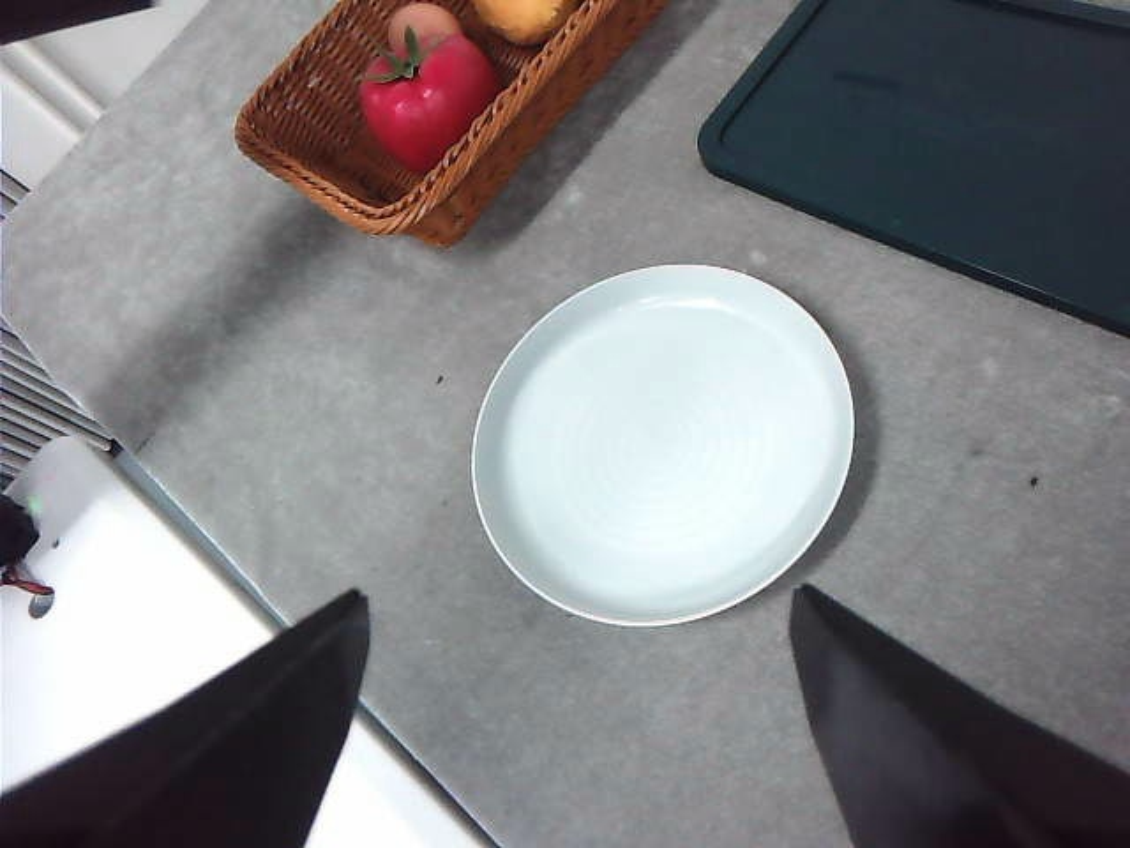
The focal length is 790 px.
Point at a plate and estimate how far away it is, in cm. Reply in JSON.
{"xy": [661, 451], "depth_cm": 38.8}
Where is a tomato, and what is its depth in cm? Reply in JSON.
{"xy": [421, 101], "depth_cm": 46.4}
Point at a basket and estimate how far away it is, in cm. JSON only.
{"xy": [301, 124], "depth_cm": 54.8}
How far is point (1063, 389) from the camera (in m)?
0.34
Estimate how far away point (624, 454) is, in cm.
39.4
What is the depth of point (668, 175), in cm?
46.3
